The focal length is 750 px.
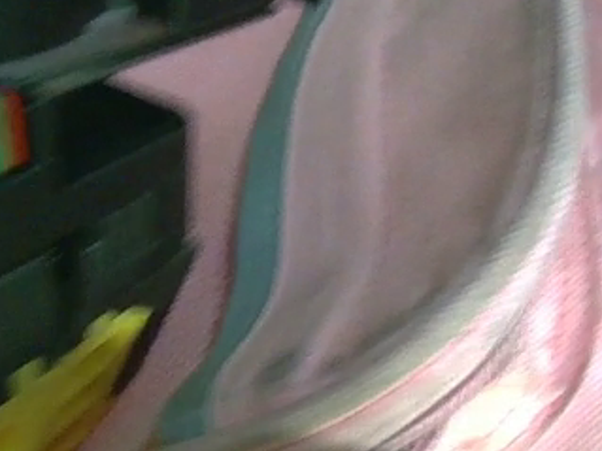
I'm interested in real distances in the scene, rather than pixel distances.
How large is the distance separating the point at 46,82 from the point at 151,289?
0.038m

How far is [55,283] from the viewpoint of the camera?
0.280 ft

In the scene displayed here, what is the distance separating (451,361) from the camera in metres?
0.101

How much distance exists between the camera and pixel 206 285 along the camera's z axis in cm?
14.8

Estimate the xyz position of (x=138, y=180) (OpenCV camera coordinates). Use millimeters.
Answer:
(-18, -5, 88)

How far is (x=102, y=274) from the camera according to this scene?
91 mm

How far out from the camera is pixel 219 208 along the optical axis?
162mm

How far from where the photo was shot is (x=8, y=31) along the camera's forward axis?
67 millimetres

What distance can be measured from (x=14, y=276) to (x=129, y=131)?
0.070ft

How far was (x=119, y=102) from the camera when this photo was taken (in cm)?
9.5

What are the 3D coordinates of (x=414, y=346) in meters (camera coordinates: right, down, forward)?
(0.015, 0.016, 0.100)

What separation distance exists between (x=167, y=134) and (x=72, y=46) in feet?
0.057

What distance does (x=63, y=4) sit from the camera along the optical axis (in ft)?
0.240

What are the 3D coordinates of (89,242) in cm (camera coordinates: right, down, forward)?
(-2.3, 0.2, 8.5)

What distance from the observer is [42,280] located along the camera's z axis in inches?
3.28
